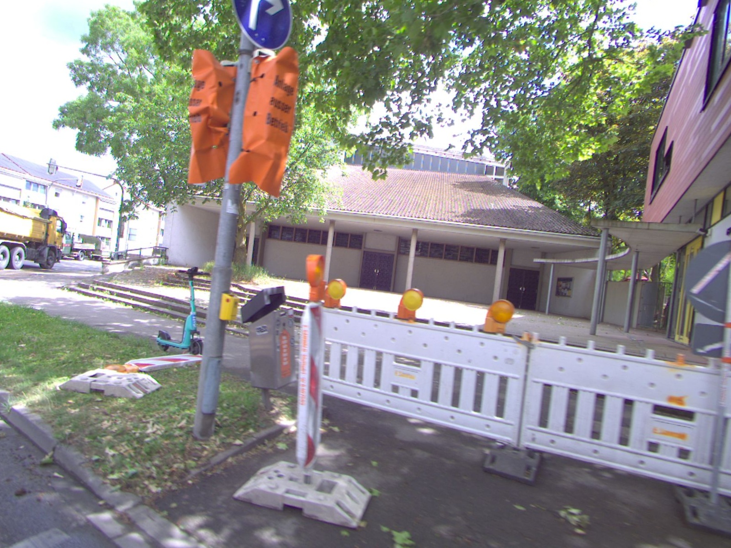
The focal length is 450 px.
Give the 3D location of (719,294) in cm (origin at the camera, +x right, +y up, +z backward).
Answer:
(259, -15, -337)

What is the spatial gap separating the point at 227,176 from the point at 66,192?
69543 mm

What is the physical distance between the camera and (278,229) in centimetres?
3154

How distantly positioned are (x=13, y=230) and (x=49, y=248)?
4.55 m

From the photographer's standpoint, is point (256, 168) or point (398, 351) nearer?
point (256, 168)

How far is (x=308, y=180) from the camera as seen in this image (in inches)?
662

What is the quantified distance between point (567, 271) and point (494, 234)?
5.88 meters

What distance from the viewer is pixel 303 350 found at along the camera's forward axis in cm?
777

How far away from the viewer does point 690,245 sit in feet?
40.4

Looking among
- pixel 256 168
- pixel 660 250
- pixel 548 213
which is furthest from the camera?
pixel 548 213

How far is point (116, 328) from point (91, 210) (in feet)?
222

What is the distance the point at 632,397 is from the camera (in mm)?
3652

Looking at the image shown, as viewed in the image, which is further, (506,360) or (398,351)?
(398,351)

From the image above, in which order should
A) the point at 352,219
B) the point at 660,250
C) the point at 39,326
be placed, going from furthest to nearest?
the point at 352,219
the point at 660,250
the point at 39,326

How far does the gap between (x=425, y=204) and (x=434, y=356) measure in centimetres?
2550

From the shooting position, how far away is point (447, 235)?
85.6ft

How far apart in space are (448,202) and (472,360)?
2772 cm

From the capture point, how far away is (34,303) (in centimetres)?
1002

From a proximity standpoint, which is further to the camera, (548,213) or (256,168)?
(548,213)

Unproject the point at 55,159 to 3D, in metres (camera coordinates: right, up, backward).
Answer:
(-19.63, 7.01, -28.27)

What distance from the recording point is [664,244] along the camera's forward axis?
12525 mm

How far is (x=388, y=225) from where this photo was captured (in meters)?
25.0

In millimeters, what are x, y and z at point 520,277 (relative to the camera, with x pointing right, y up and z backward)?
(9667, -230, -28370)
